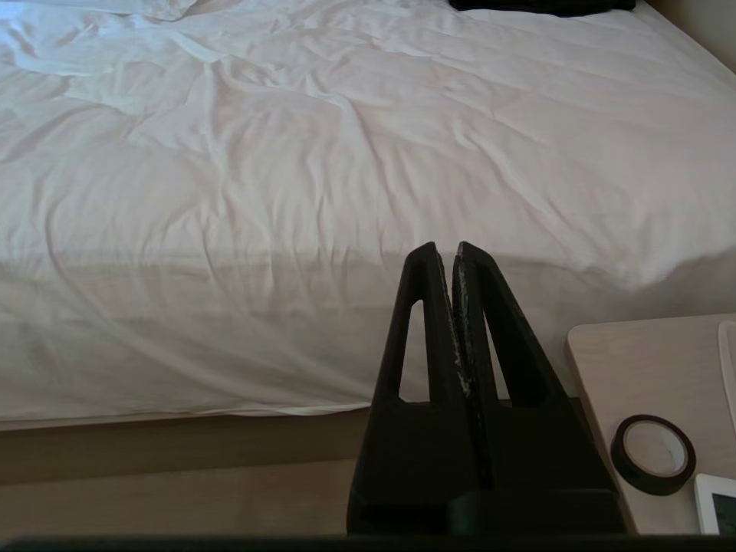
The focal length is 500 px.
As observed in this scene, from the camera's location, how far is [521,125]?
1.891 ft

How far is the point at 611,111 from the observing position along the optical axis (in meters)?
0.588

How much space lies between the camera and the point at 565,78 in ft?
2.200

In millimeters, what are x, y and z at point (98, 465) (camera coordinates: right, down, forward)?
(-474, 336, 918)

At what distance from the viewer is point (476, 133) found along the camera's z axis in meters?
0.569

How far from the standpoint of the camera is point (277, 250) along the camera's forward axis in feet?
1.602

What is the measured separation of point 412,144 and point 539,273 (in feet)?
0.678

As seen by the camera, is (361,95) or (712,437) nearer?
(712,437)

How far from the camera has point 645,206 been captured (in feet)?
1.551

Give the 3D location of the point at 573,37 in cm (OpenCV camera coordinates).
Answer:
(34.3, -40.0, 79.8)

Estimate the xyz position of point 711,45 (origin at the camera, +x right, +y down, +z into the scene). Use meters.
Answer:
(0.610, -0.410, 0.820)

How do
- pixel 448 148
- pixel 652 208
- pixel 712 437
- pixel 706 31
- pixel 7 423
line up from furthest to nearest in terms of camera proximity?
pixel 706 31, pixel 7 423, pixel 448 148, pixel 652 208, pixel 712 437

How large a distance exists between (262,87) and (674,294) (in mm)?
585

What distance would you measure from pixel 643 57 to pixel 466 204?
0.475 meters

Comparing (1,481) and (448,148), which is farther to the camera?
(1,481)

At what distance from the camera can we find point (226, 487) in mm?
879

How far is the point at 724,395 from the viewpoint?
0.380 m

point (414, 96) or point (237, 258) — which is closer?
point (237, 258)

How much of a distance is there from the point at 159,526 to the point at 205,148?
0.651 metres

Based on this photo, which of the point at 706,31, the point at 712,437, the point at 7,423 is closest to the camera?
the point at 712,437

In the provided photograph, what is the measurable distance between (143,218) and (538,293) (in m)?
0.401

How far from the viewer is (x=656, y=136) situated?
1.777 feet

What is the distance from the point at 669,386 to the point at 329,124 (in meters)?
0.462
